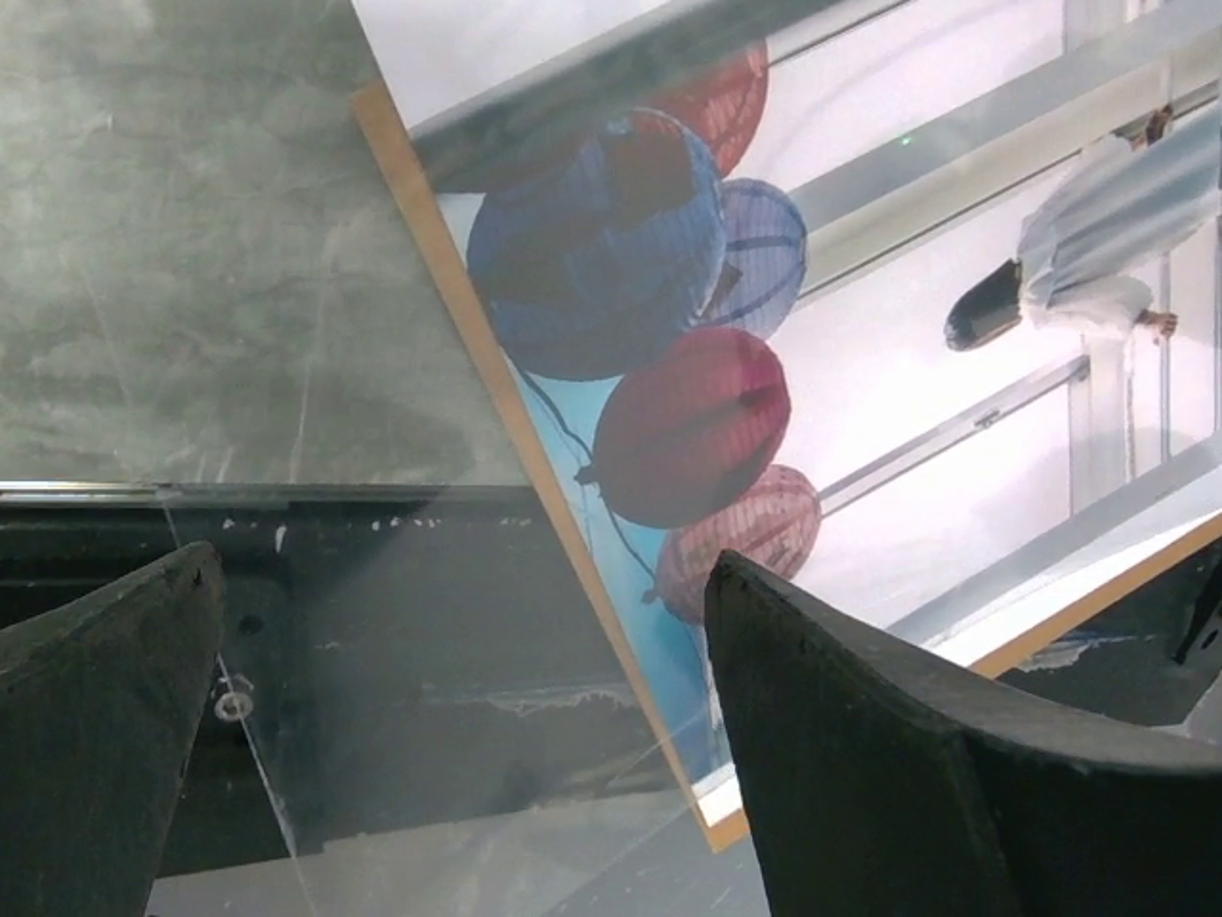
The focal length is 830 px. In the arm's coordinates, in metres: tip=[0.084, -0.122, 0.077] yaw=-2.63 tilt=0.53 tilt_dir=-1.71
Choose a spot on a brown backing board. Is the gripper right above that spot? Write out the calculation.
Brown backing board: pixel (371, 104)
Going straight down, the gripper lands at: (380, 412)
Gap right in the image ≈ 0.001 m
Gap up in the image ≈ 0.072 m
Image right, in the arm's axes = (cos(yaw), sin(yaw)) = (cos(-2.63), sin(-2.63)) = (-0.872, -0.490)
Image up, in the arm's axes = (-sin(yaw), cos(yaw)) = (0.490, -0.872)
Move = gap right × image right + gap up × image up = 0.001 × (-0.872, -0.490) + 0.072 × (0.490, -0.872) = (0.034, -0.063) m
New position = tip + move = (0.084, -0.122) + (0.034, -0.063) = (0.118, -0.185) m
Length of the move = √(0.034² + (-0.063)²) = 0.072 m
Lined up (within 0.02 m)? 0.072 ≥ 0.02, so no
